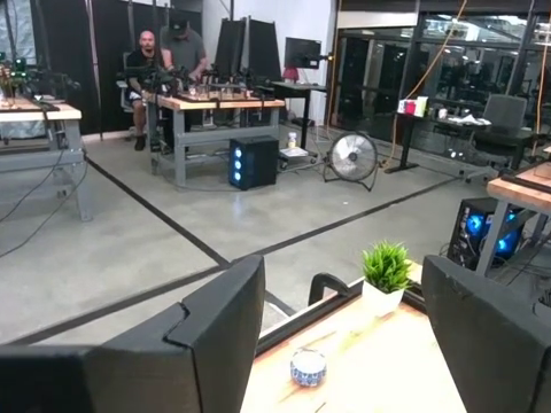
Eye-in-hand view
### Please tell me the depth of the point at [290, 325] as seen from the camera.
0.75 m

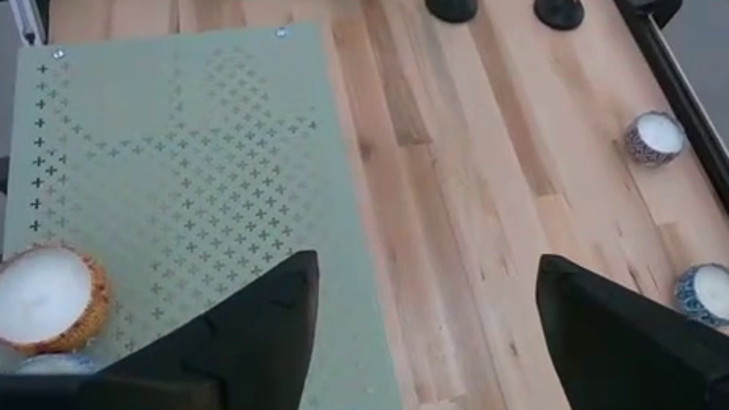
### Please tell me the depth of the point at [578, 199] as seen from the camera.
0.56 m

